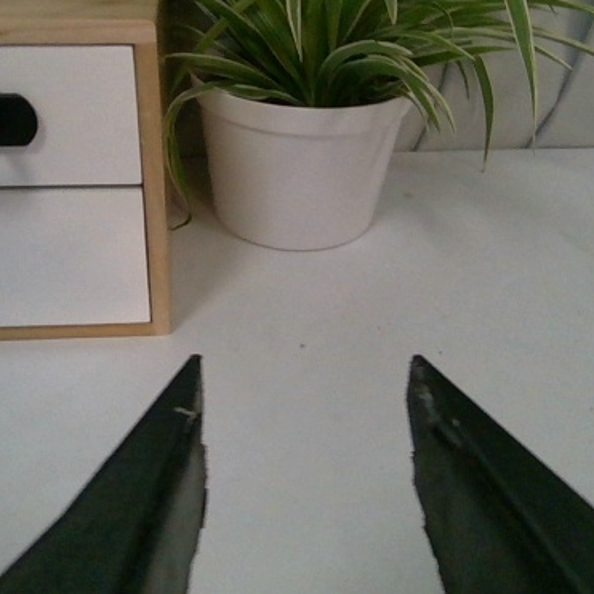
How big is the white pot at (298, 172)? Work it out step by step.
Physical span ≈ 13.5 cm
Opposite edges: (211, 169), (384, 175)
Span in the image = √((384 − 211)² + (175 − 169)²) = 173 px
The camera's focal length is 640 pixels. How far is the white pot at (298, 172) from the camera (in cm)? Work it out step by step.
Depth = focal length × physical span ÷ span in the image = 640 × 13.5 ÷ 173 = 49.9 cm
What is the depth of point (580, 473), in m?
0.341
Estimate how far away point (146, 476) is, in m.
0.072
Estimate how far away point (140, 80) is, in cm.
32.3
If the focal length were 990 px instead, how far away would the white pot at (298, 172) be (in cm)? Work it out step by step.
Depth = focal length × physical span ÷ span in the image = 990 × 13.5 ÷ 173 = 77.3 cm
